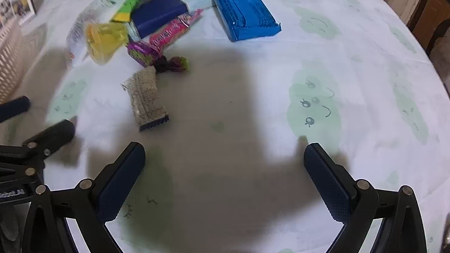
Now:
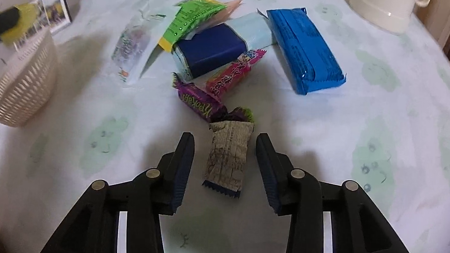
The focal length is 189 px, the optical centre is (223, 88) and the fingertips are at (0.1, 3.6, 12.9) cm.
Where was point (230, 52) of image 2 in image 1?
[172, 13]
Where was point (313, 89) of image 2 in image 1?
[246, 36]
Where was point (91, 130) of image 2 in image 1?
[55, 97]
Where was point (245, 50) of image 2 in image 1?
[186, 11]
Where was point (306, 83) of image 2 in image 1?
[237, 29]
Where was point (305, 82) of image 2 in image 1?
[236, 28]
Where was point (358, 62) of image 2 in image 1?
[296, 16]
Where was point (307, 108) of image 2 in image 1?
[241, 52]
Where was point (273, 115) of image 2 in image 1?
[208, 60]
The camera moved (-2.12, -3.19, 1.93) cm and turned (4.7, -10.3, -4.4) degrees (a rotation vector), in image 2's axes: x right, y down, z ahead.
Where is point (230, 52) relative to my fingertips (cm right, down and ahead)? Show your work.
Same point in image 1: (172, 13)
Lens distortion: too large to triangulate
Depth by eye ≈ 17.8 cm
Right of the camera = (x - centre x) · depth / focal length = (230 - 223) · 17.8 / 189 = 0.7 cm
Down from the camera = (y - centre y) · depth / focal length = (52 - 88) · 17.8 / 189 = -3.4 cm
Offset = (right, down, depth) - fingertips = (0.7, -3.4, 17.8) - (0.1, 3.6, 12.9) = (0.6, -7.0, 4.9) cm
Would closing now pinch that exact spot? no
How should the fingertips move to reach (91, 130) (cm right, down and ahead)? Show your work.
Same point in image 1: (55, 97)
Lens distortion: too large to triangulate
Depth by eye ≈ 14.9 cm
Right of the camera ≈ -13.0 cm
Down from the camera ≈ 4.1 cm
Offset = (right, down, depth) - fingertips = (-13.0, 4.1, 14.9) - (0.1, 3.6, 12.9) = (-13.1, 0.5, 2.0) cm
Would closing now pinch that exact spot? no
